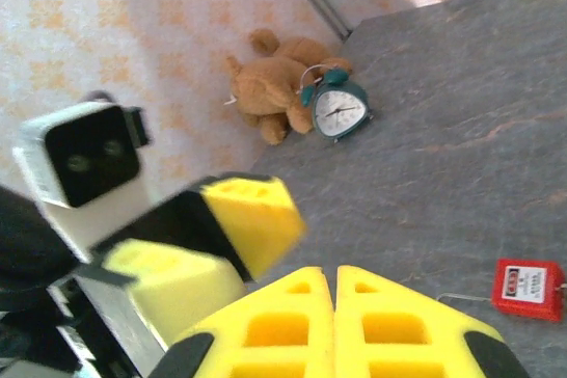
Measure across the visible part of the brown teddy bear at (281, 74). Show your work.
Real size ≈ 20.4 cm
Edges: (249, 123), (306, 38)
Size in the image = √((306 − 249)² + (123 − 38)²) = 102 px
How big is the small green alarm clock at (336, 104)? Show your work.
Real size ≈ 8.6 cm
Edges: (320, 81), (353, 128)
Size in the image = √((353 − 320)² + (128 − 81)²) = 57 px
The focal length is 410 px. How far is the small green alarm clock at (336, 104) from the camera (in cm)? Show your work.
Distance = focal length × real size / size in the image = 410 × 8.6 / 57 = 61.9 cm
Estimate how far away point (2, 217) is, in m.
0.22
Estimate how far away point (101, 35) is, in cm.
66.7
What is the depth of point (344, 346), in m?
0.06
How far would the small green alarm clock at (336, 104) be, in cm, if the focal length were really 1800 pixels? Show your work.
Distance = focal length × real size / size in the image = 1800 × 8.6 / 57 = 271.6 cm
